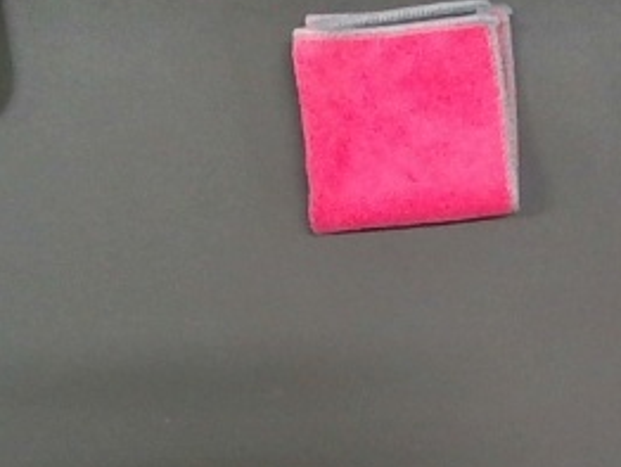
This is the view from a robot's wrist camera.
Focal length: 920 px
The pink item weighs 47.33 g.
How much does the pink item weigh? 47.33 g
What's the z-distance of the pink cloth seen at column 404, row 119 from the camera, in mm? 519 mm
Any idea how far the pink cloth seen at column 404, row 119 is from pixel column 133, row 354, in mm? 225 mm
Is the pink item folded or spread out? The pink item is folded.
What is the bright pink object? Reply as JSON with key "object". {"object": "cloth"}
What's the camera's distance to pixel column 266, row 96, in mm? 553 mm
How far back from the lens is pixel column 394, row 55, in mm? 514 mm
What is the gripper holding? The gripper isn't holding anything that can be seen.
